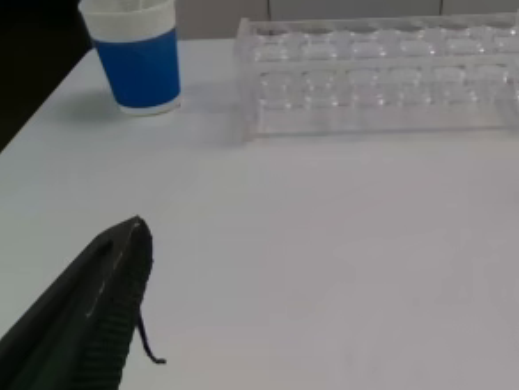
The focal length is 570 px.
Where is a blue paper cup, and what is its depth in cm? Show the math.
Location: (126, 13)
Edge pixels: (97, 53), (175, 48)
Size in the image = sqrt((175 - 97)**2 + (53 - 48)**2) = 78 px
Physical size ~ 6.3 cm
Depth = focal length * physical size / size in the image = 570 * 6.3 / 78 = 46.0 cm
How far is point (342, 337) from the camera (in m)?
0.30
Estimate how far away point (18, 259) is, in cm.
35.9
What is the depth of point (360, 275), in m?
0.34
